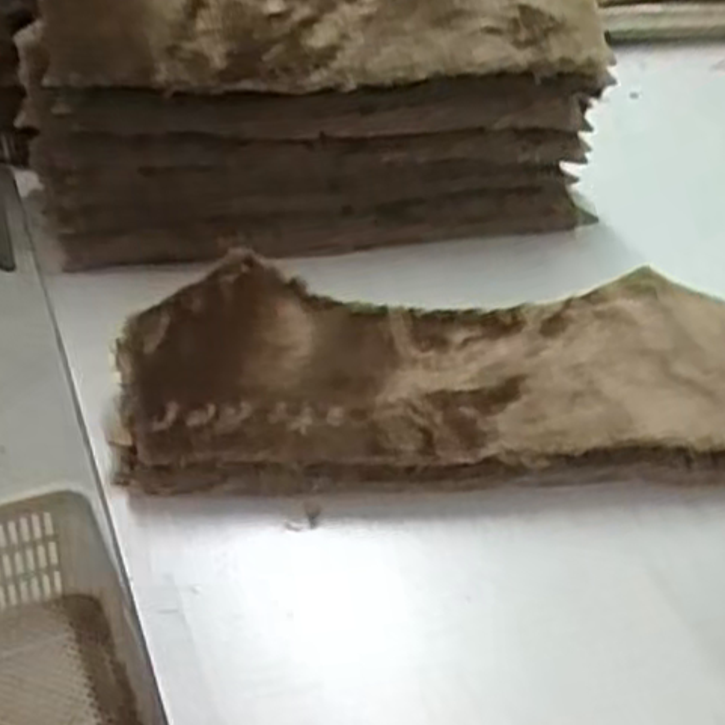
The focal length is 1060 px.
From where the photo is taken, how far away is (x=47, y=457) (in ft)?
4.989

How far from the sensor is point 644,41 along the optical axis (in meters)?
1.037

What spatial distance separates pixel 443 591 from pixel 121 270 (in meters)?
0.299

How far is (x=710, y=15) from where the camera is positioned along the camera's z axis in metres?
1.060

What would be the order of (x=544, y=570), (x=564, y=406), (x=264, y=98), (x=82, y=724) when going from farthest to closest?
(x=82, y=724) → (x=264, y=98) → (x=564, y=406) → (x=544, y=570)

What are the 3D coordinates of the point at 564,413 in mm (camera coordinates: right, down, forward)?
(100, 26, 527)

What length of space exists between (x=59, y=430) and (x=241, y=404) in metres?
1.099

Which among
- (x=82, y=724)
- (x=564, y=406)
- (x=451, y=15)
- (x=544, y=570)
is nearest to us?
(x=544, y=570)

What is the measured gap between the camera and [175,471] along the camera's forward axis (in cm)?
49.5

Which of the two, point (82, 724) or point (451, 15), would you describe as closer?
point (451, 15)

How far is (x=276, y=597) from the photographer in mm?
467

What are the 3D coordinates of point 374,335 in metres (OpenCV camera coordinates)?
(0.006, -0.014, 0.563)

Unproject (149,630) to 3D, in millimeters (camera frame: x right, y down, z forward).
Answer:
(-89, 113, 443)

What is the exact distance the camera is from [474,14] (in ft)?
2.304

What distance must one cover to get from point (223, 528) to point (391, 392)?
4.20 inches

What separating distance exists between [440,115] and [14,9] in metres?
0.279

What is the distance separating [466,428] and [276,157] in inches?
9.08

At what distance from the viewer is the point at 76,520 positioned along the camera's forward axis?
1264mm

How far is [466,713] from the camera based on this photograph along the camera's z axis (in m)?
0.426

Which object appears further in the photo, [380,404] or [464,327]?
[464,327]

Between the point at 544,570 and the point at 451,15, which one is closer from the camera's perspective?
the point at 544,570

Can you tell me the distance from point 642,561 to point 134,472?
9.52 inches

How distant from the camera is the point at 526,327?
582 millimetres
